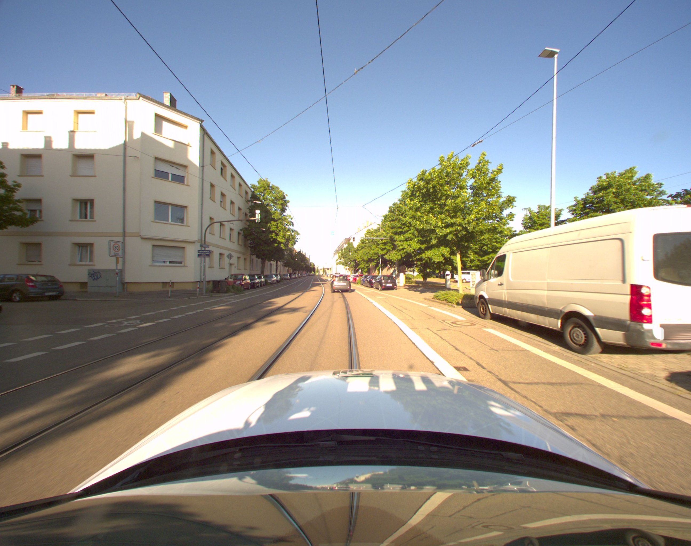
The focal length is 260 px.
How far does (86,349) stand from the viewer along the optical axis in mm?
5048

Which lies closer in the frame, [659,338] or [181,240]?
[659,338]

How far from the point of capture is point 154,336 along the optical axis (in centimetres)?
629

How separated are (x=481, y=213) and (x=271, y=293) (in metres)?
14.9

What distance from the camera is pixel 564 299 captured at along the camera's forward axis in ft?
17.4

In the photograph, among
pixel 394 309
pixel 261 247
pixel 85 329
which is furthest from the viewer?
pixel 261 247

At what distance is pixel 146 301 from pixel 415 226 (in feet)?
48.8

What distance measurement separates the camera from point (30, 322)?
7624 mm

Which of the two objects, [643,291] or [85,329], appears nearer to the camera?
[643,291]

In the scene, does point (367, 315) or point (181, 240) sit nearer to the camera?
point (367, 315)

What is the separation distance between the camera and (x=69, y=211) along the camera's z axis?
18.6 metres

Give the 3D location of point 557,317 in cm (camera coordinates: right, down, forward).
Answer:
(441, 97, 549)

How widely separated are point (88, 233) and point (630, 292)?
1077 inches

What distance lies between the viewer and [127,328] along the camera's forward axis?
6860 mm

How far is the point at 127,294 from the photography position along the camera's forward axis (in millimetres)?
16813

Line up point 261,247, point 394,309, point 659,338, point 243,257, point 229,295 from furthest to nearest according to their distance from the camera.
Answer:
point 243,257 > point 261,247 > point 229,295 > point 394,309 > point 659,338

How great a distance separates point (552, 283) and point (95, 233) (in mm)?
26223

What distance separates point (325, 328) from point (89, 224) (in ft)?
71.5

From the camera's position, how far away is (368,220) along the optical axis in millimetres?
72544

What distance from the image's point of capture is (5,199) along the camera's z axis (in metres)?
16.2

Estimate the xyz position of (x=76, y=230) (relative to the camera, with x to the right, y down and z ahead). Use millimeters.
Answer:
(-19635, -2921, 18545)

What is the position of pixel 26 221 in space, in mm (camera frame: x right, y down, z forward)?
(-21428, -3241, 17123)

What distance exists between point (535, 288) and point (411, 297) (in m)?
10.5
